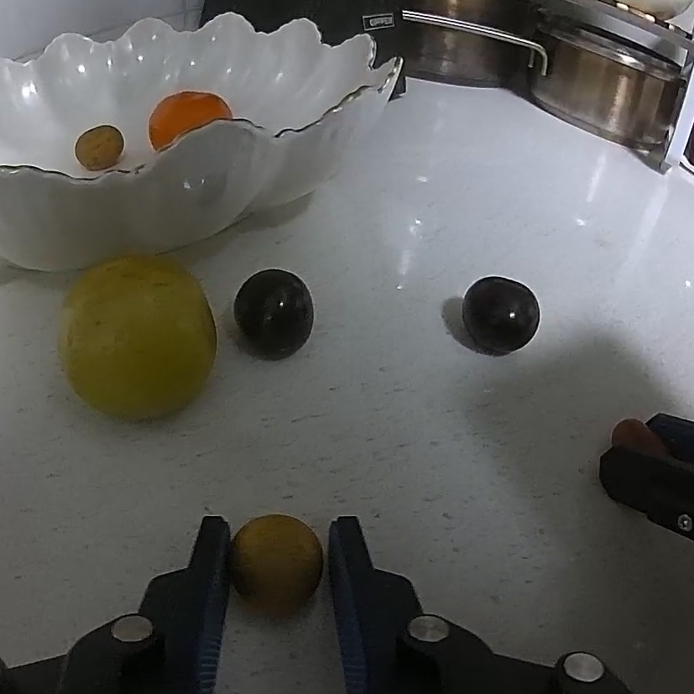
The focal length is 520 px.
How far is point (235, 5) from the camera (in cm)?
30.9
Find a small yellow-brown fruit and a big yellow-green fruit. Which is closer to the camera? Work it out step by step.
Small yellow-brown fruit: at (276, 567), depth: about 10.8 cm
Big yellow-green fruit: at (139, 336), depth: about 13.2 cm
Compare the depths: 10.8 < 13.2
Closer to the camera: small yellow-brown fruit
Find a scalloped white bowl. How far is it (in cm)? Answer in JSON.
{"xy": [116, 226], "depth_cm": 15.6}
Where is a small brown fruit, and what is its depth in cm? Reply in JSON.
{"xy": [100, 148], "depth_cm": 23.9}
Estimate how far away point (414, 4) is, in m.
0.35
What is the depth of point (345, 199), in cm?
24.3
